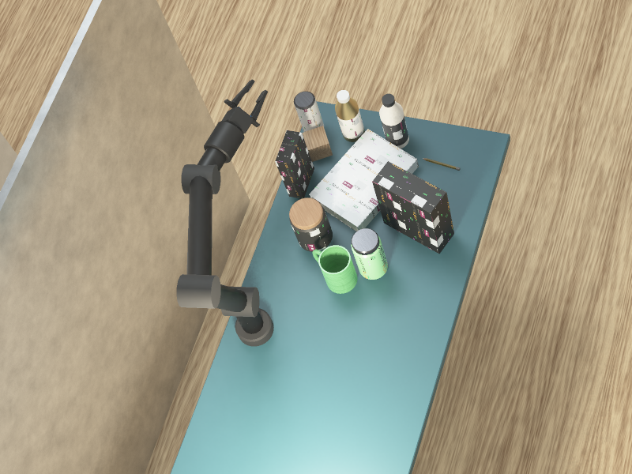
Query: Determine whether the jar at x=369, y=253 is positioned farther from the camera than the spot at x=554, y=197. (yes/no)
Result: no
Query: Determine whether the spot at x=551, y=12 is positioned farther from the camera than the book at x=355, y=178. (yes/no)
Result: yes
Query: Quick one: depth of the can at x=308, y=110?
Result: In camera coordinates, the can at x=308, y=110 has a depth of 299 cm.
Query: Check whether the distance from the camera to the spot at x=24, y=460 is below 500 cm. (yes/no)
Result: yes
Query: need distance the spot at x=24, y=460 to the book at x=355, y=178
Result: The distance separating the spot at x=24, y=460 and the book at x=355, y=178 is roughly 101 cm.
